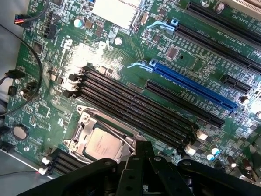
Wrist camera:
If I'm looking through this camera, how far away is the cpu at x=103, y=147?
21.1 centimetres
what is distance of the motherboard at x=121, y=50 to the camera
18.2 centimetres
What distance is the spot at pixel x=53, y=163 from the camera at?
23.5 centimetres
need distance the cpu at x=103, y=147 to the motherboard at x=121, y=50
11.7 centimetres
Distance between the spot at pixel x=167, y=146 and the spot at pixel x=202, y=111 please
6.1 centimetres
